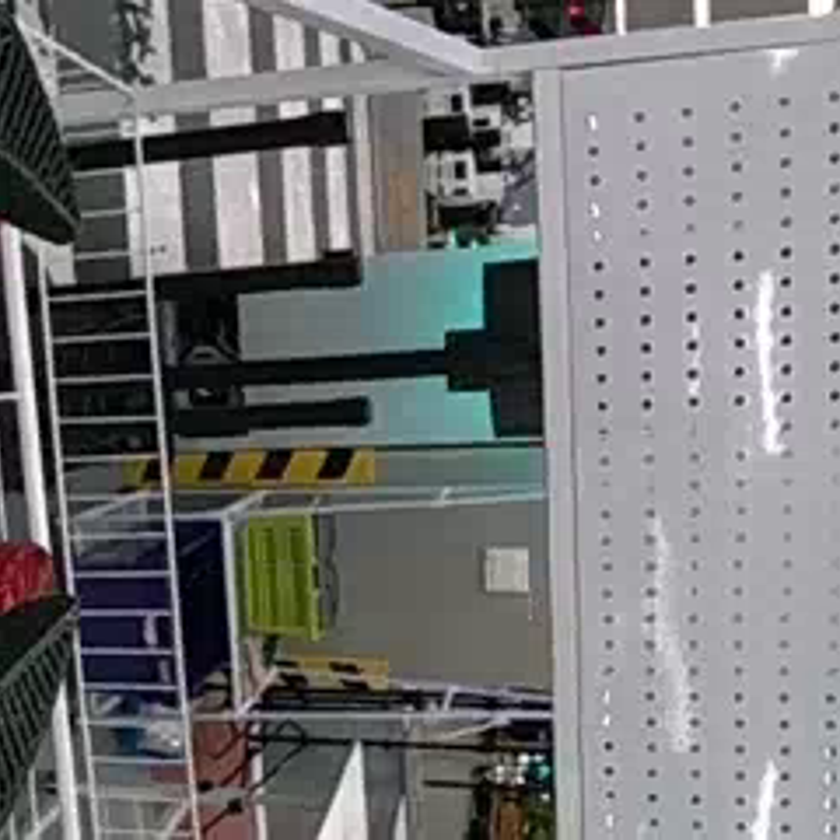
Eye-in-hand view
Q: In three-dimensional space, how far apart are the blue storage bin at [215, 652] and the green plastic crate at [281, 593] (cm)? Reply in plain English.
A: The distance of the blue storage bin at [215, 652] from the green plastic crate at [281, 593] is about 23.4 cm.
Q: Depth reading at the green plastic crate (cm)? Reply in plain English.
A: Relative to the camera, the green plastic crate sits at a depth of 182.5 cm.
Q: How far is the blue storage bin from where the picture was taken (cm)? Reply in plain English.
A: The range from the camera to the blue storage bin is 185.4 cm.
